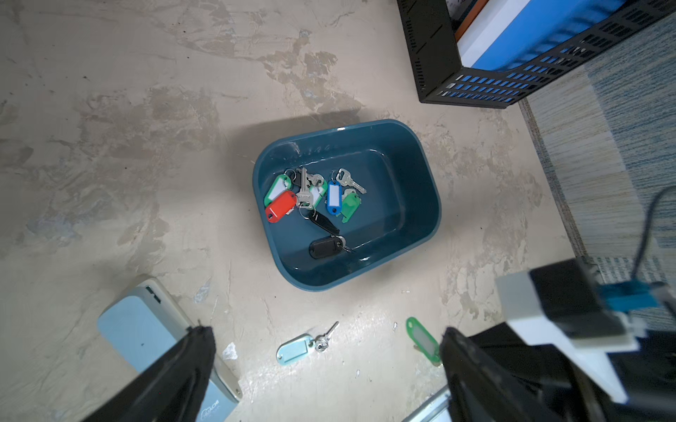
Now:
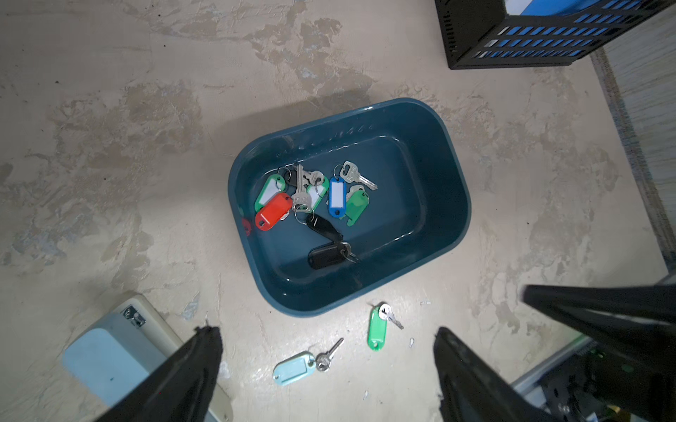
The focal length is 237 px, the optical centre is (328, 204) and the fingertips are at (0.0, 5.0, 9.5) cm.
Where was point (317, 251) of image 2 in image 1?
[317, 243]
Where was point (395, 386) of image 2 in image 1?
[382, 365]
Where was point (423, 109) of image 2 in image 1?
[405, 130]
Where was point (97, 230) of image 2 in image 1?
[115, 215]
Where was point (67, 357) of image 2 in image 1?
[101, 323]
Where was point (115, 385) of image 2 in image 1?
[145, 350]
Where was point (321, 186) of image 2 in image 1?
[321, 187]
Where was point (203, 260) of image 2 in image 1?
[215, 247]
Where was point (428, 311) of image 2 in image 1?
[408, 298]
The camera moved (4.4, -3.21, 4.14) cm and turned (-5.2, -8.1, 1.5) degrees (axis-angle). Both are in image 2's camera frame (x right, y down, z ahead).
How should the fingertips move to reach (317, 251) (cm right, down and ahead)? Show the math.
Same point in image 1: (317, 243)
Lens distortion: small
With the camera's turn undone = (317, 243) rotated by (5.2, 8.1, -1.5) degrees = (351, 221)
Disparity in x = 351 − 317 = 34 px
Pixels from centre = 351 − 328 = 23 px
Depth = (focal length × move right − pixels from centre × move ahead) ÷ disparity = (237 × 4.4 − 23 × 4.14) ÷ 34 = (1042.8 − 95.22) ÷ 34 = 947.58 ÷ 34 = 27.9 cm
Right of the camera ≈ -1.2 cm
Down from the camera ≈ 5.2 cm
From the fingertips = (right, down, depth) − fingertips = (-1.2, 5.2, 27.9) − (0.0, 5.0, 9.5) = (-1.2, 0.2, 18.4) cm
Is that point where the fingertips would close? no
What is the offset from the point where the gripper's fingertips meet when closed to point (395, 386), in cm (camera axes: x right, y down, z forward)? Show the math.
Same point in image 1: (382, 365)
Lens distortion: small
With the camera's turn undone = (382, 365) rotated by (5.2, 8.1, -1.5) degrees = (418, 340)
Disparity in y = 340 − 386 = -46 px
Pixels from centre = 340 − 204 = 136 px
Depth = (focal length × move down − pixels from centre × move ahead) ÷ disparity = (237 × (-3.21) − 136 × 4.14) ÷ (-46) = (-760.77 − 563.04) ÷ (-46) = -1323.81 ÷ (-46) = 28.8 cm
Right of the camera ≈ 8.3 cm
Down from the camera ≈ 20.8 cm
From the fingertips = (right, down, depth) − fingertips = (8.3, 20.8, 28.8) − (0.0, 5.0, 9.5) = (8.3, 15.8, 19.3) cm
Is that point where the fingertips would close? no
